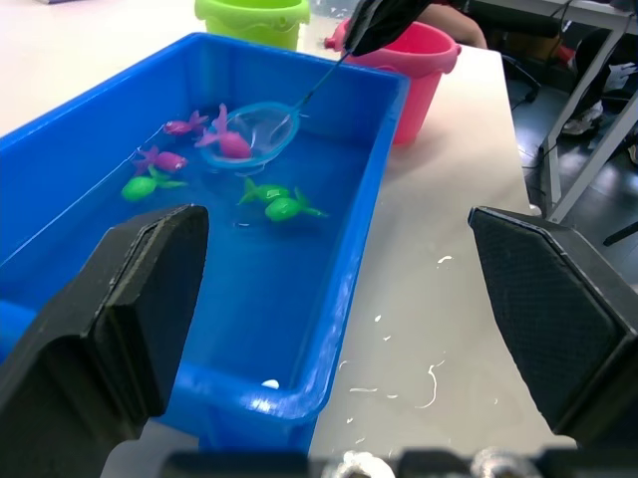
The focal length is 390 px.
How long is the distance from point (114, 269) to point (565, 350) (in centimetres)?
7.6

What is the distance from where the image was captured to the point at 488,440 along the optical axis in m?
0.181

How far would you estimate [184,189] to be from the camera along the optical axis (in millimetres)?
275

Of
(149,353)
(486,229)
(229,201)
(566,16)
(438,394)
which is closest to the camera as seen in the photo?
(149,353)

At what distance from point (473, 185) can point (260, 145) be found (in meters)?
0.198

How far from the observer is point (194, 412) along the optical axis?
0.130 meters

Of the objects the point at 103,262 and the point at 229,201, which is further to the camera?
the point at 229,201

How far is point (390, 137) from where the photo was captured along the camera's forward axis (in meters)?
0.231

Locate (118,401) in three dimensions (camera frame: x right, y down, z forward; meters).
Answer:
(-0.031, 0.025, 0.060)

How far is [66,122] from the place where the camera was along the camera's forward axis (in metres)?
0.218

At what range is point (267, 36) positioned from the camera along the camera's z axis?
345 millimetres

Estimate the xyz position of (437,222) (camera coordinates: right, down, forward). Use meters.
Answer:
(0.096, -0.014, 0.311)

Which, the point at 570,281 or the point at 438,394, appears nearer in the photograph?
the point at 570,281

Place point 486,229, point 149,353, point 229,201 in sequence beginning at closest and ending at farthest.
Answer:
point 149,353 < point 486,229 < point 229,201

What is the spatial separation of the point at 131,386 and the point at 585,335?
0.239 feet

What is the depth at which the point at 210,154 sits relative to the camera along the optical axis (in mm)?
288

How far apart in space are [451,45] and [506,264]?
32.2cm

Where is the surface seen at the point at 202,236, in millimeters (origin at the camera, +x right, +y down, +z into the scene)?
(-28, -1, 95)

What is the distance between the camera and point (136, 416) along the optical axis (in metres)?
0.065

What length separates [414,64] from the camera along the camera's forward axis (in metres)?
0.300

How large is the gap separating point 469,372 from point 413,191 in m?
0.170

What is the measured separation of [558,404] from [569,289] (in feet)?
0.068

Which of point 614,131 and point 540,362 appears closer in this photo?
point 540,362
